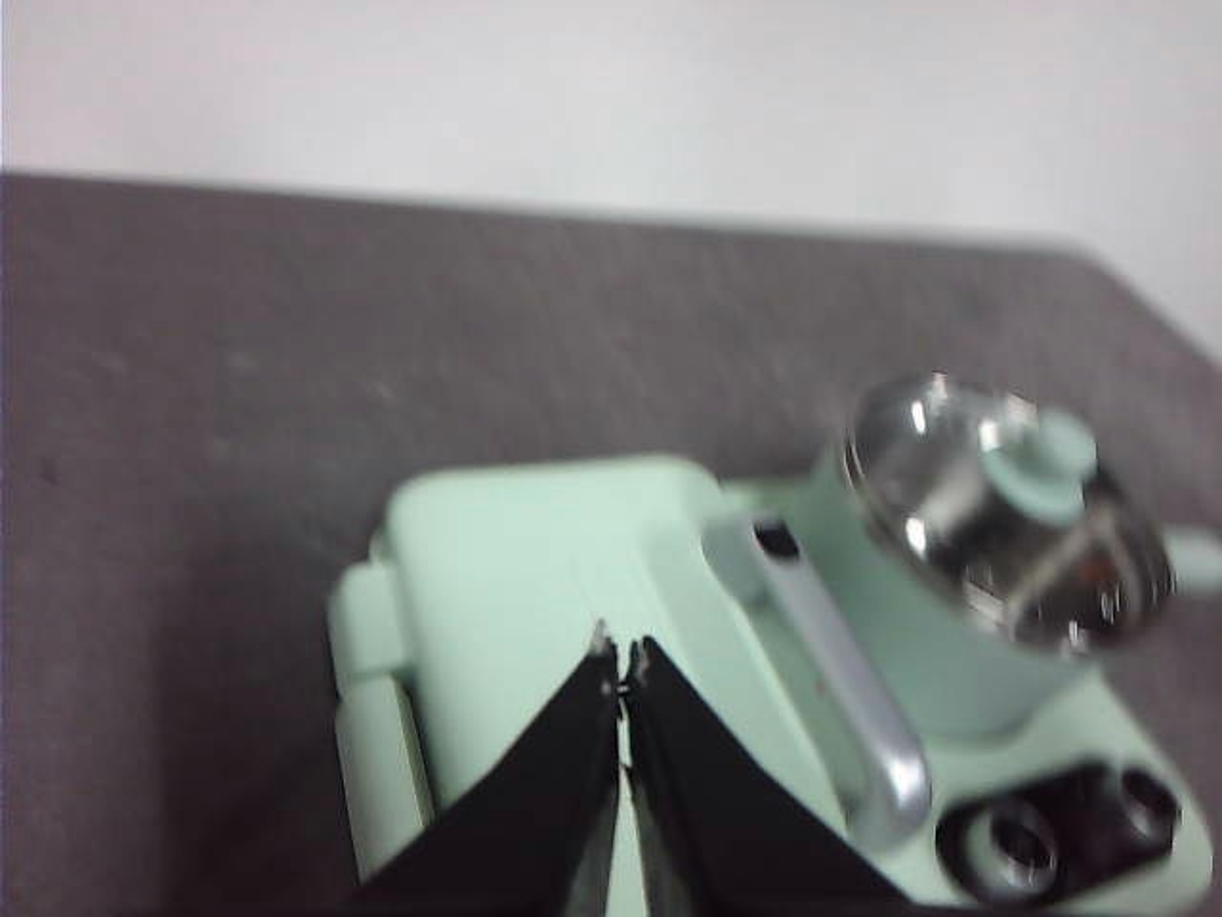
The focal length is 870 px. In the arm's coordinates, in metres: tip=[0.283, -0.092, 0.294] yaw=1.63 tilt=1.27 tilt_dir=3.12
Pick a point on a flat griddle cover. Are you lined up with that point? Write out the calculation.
Flat griddle cover: pixel (533, 591)
Going straight down, the gripper lands: below the picture
Offset right in the picture ≈ 0.004 m
Offset up in the picture ≈ 0.156 m
Picture right, in the arm's axes = (cos(yaw), sin(yaw)) = (cos(1.63), sin(1.63)) = (-0.059, 0.998)
Picture up, in the arm's axes = (-sin(yaw), cos(yaw)) = (-0.998, -0.059)
Move = offset right × picture right + offset up × picture up = 0.004 × (-0.059, 0.998) + 0.156 × (-0.998, -0.059) = (-0.156, -0.005) m
New position = tip + move = (0.283, -0.092) + (-0.156, -0.005) = (0.127, -0.097) m
Distance to move = √((-0.156)² + (-0.005)²) = 0.156 m
Lined up (within 0.02 m)? 0.156 ≥ 0.02, so no
